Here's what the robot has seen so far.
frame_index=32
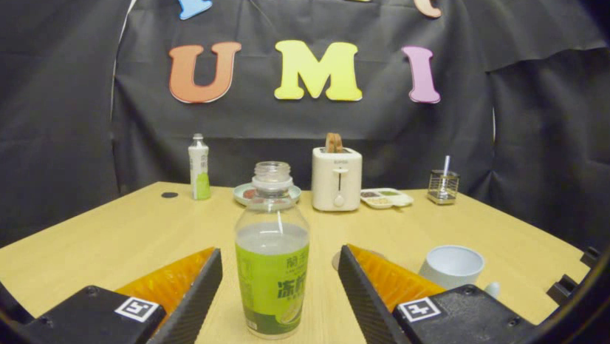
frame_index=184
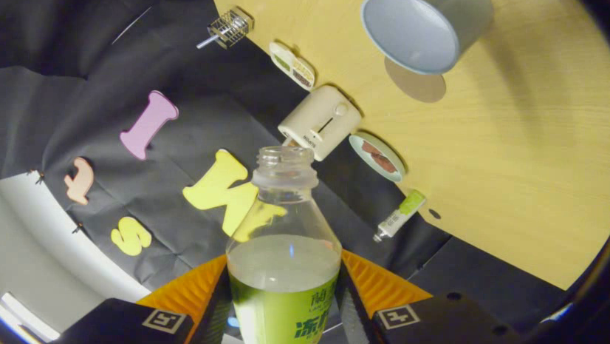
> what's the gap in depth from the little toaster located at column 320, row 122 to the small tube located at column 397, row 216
Around 0.16 meters
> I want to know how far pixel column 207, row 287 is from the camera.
Around 0.09 meters
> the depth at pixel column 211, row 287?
Around 0.09 meters
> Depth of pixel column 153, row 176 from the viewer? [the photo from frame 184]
Around 0.80 meters
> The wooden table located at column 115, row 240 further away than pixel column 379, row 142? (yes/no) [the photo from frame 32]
No
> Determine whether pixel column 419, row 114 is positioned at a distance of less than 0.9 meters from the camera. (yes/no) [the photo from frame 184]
Yes
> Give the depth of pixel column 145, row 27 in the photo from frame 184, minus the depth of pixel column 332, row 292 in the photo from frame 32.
0.32 meters
